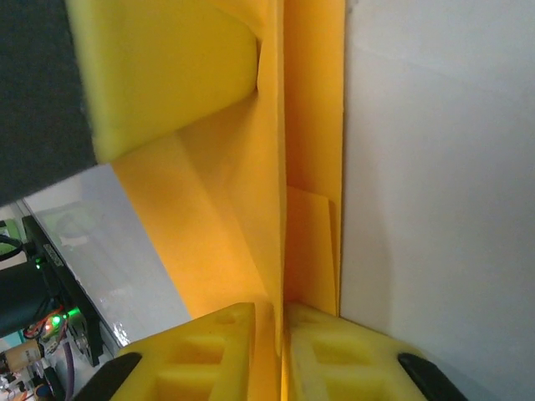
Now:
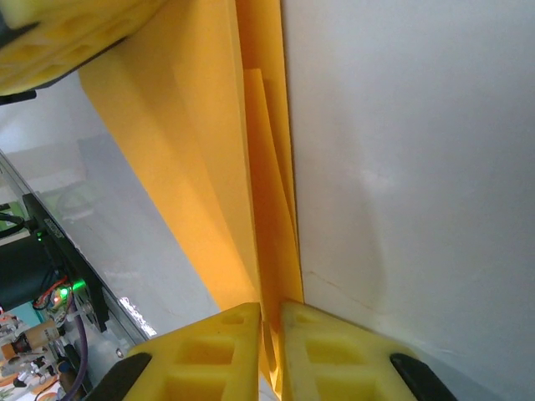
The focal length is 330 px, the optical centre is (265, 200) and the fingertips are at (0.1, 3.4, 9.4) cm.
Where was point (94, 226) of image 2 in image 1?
[91, 254]
